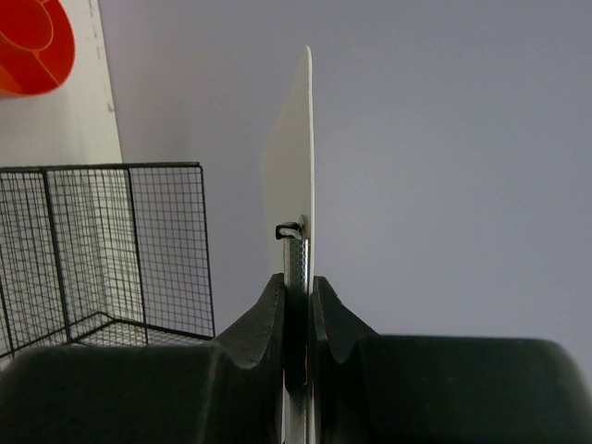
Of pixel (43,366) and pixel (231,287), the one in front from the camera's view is pixel (43,366).
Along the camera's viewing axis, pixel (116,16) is 572mm out.
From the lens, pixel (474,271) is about 483mm away.
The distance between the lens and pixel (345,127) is 490mm.
